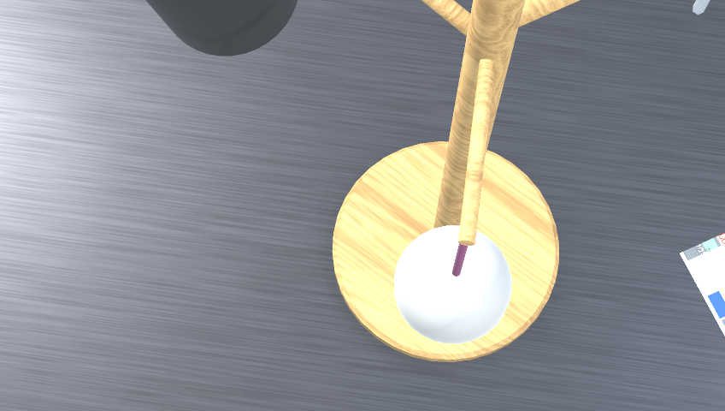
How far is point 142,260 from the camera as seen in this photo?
846 millimetres

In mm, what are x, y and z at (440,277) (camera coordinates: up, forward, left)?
(-33, 584, -36)

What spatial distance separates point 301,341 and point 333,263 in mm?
56

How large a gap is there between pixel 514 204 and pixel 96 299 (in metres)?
0.283

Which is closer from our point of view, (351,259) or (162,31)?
(351,259)

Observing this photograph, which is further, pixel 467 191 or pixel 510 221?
pixel 510 221

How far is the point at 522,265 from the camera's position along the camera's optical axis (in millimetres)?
830

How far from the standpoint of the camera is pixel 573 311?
0.835 meters

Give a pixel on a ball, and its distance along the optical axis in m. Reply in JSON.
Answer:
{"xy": [449, 294], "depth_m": 0.583}

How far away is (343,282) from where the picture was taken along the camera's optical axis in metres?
0.827

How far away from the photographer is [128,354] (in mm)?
827

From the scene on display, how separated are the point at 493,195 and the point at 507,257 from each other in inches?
1.70

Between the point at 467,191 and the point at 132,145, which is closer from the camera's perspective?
the point at 467,191

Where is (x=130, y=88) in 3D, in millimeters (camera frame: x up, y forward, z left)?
(81, 885, 161)

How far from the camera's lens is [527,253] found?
83.3cm

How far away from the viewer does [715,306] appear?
0.835m

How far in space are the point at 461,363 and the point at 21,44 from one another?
37.9 cm

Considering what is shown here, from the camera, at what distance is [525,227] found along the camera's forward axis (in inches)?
33.01
